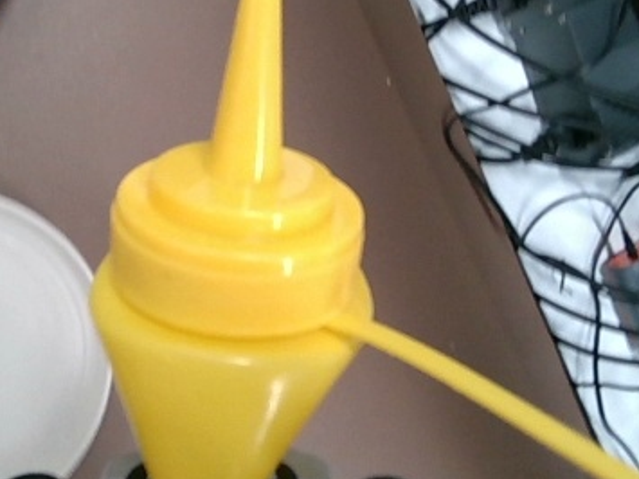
Operator: What depth does the camera see the yellow squeeze bottle at [233, 334] at in cm?
Robot: 9.6 centimetres.
Operator: Give an estimate of the distance between the yellow squeeze bottle at [233, 334] and the surface at [436, 49]. Report lengths in cm.
Robot: 46.3 centimetres.
Operator: Ranking the surface at [434, 18] and the surface at [252, 20] by distance from the camera, which comes out farther?
Robot: The surface at [434, 18].
Operator: In this picture, how far from the camera is the surface at [436, 49] in cm?
Robot: 52.0 centimetres.
Operator: Range to the surface at [297, 247] in cm?
Robot: 9.6 centimetres.
Operator: what depth is the surface at [567, 391] at
Report lengths in cm.
Robot: 58.7 centimetres.
Operator: How far do you reckon the surface at [396, 296] is from the surface at [567, 391] in cm?
Robot: 18.1 centimetres.
Operator: What's the camera's distance to the surface at [20, 9] in cm?
Robot: 39.4 centimetres.
